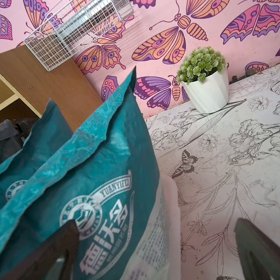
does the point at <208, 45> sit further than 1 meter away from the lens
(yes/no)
No.
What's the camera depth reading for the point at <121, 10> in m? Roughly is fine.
0.51
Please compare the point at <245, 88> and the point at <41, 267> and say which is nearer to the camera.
point at <41, 267>
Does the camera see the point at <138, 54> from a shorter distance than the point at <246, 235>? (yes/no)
No.
